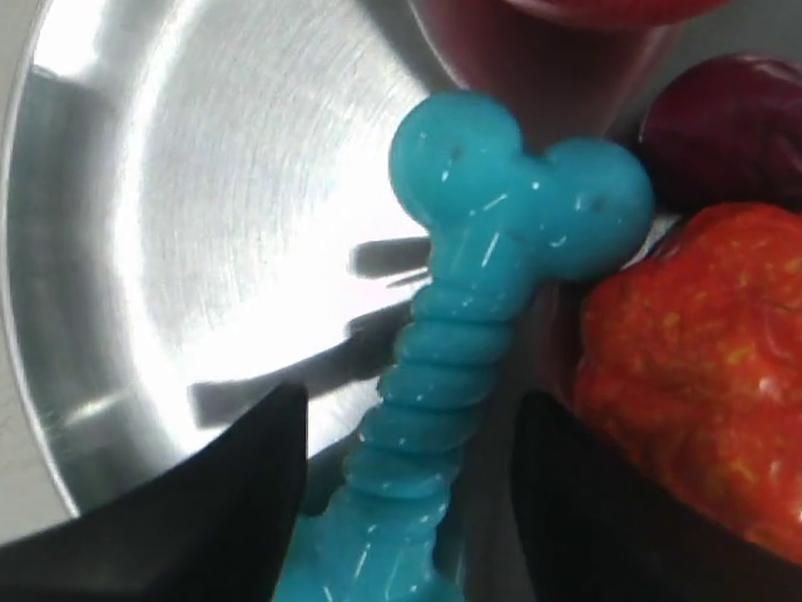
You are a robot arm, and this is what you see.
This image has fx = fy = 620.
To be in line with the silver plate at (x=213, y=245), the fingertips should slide 4.7 cm to the left.
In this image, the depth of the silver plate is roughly 15.4 cm.
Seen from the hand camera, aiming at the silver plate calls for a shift up.
